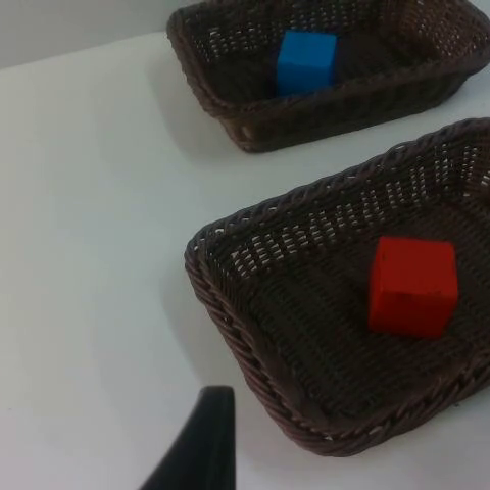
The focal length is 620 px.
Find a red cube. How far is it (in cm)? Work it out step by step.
Position in the image: (412, 287)
Edge pixels: (409, 335), (418, 239)
Size in pixels = √((418 − 409)² + (335 − 239)²) = 96 px
Physical size ≈ 6.9 cm
Distance = focal length × physical size ÷ size in pixels = 620 × 6.9 ÷ 96 = 44.6 cm
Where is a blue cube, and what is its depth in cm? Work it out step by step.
Position in the image: (305, 61)
Edge pixels: (276, 63), (334, 66)
Size in pixels = √((334 − 276)² + (66 − 63)²) = 58 px
Physical size ≈ 5.2 cm
Distance = focal length × physical size ÷ size in pixels = 620 × 5.2 ÷ 58 = 55.6 cm
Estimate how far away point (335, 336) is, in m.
0.45
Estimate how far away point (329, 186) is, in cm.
48.7
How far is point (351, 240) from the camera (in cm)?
50.8
